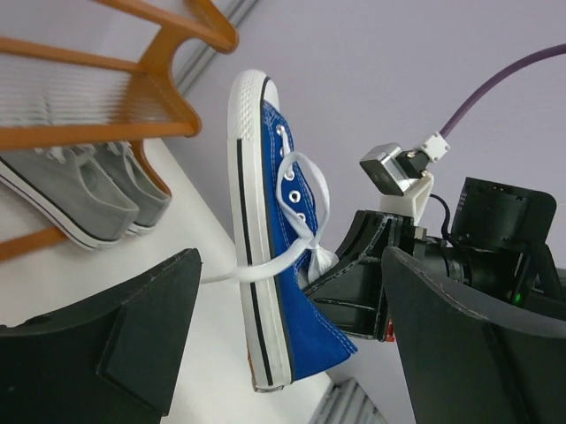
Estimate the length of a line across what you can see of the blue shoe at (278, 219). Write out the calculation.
Physical size ~ 22.0 cm
Endpoints: (253, 70), (306, 376)
Size in the image = sqrt((306 - 253)**2 + (376 - 70)**2) = 311 px
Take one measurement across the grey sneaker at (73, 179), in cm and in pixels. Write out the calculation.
Physical size ~ 9.0 cm
Endpoints: (44, 214), (92, 157)
Size in the image = sqrt((92 - 44)**2 + (214 - 157)**2) = 75 px
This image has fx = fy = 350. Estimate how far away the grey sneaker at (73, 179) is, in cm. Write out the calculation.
Distance from the camera = focal length * physical size / size in the image = 350 * 9.0 / 75 = 42.0 cm
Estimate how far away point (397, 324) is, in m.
0.126
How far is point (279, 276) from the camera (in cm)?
22.2
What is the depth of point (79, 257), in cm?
44.6
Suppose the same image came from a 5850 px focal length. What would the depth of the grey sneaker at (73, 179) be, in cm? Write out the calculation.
Distance from the camera = focal length * physical size / size in the image = 5850 * 9.0 / 75 = 702.0 cm
